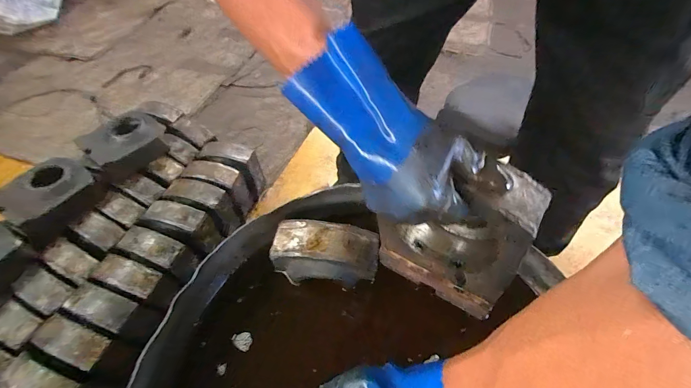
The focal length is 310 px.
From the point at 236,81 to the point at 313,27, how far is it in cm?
135.7

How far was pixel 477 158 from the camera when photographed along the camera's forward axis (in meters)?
0.263

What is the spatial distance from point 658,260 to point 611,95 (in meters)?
0.493

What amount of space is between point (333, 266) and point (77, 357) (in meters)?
0.562

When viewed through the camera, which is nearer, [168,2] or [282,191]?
[282,191]

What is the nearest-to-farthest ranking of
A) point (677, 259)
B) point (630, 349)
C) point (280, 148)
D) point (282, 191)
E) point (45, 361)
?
point (677, 259), point (630, 349), point (45, 361), point (282, 191), point (280, 148)

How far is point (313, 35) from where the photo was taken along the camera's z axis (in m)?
0.257

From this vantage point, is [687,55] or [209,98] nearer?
[687,55]

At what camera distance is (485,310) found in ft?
1.194

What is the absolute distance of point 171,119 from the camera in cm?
106.1

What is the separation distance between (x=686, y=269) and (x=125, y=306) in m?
0.842

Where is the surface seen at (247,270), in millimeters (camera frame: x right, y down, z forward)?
(-162, 127, 520)

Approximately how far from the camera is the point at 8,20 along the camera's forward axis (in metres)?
1.916

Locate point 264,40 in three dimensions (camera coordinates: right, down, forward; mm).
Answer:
(-70, -132, 270)

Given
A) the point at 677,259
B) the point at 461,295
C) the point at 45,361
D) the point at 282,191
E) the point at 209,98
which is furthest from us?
the point at 209,98

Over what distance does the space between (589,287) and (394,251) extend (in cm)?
25.2

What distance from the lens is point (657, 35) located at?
0.414 meters

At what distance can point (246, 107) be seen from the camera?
1350 mm

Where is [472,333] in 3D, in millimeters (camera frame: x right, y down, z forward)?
(180, 198, 445)

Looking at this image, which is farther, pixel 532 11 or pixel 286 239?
pixel 532 11

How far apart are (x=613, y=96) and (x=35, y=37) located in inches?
110.20

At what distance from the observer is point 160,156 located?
920 mm

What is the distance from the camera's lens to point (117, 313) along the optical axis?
0.661 meters
